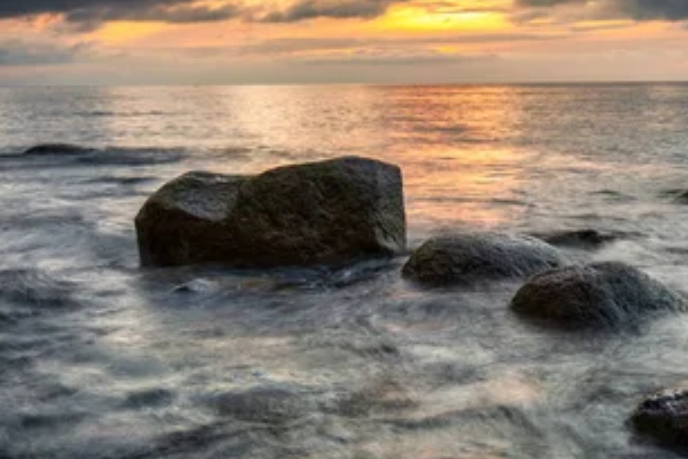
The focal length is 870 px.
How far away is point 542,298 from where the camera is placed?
7709mm

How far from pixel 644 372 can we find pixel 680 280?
383cm

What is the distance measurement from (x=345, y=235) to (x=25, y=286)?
3593 mm

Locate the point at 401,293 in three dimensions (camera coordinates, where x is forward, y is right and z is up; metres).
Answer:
(9.02, 0.61, -0.67)

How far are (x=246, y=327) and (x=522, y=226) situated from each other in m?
7.29

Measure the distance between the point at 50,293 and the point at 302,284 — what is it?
2.70 m

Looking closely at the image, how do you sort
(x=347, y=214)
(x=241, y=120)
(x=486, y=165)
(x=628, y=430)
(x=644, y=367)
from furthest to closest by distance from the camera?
(x=241, y=120), (x=486, y=165), (x=347, y=214), (x=644, y=367), (x=628, y=430)

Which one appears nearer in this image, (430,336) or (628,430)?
(628,430)

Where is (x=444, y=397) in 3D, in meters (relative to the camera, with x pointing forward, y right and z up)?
(6.10, 0.71, -1.19)

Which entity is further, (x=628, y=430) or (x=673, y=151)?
(x=673, y=151)

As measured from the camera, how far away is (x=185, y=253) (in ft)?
35.6

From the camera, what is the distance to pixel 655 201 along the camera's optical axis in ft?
55.6

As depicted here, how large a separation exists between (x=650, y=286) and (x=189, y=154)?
26.4 metres

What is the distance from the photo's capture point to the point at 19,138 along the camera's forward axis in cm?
4161

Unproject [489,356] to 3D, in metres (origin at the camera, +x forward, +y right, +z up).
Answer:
(6.83, 1.16, -1.02)

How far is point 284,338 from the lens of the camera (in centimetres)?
767

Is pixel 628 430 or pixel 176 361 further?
pixel 176 361

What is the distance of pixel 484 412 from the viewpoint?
576 cm

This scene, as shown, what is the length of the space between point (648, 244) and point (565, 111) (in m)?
64.8

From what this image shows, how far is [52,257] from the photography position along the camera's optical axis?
12.2 m

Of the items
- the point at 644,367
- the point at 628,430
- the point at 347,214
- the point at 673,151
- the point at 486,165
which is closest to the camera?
the point at 628,430

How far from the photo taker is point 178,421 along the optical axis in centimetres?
576

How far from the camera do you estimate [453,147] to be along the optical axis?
3385cm
